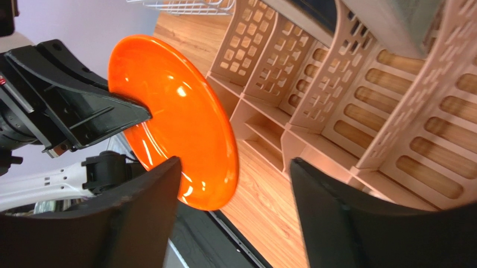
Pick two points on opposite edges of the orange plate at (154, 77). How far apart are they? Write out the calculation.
Actual size ≈ 14.2 cm
Edge pixels: (126, 37), (222, 206)
Size in the image = √((222 - 126)² + (206 - 37)²) = 194 px
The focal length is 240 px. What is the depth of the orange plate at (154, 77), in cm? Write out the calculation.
Depth = focal length × actual size / size in the image = 240 × 14.2 / 194 = 17.6 cm
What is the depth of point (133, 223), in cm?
8.3
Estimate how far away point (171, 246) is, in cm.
53.0
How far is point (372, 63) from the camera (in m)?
0.285
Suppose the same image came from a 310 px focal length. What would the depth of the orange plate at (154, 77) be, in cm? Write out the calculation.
Depth = focal length × actual size / size in the image = 310 × 14.2 / 194 = 22.7 cm
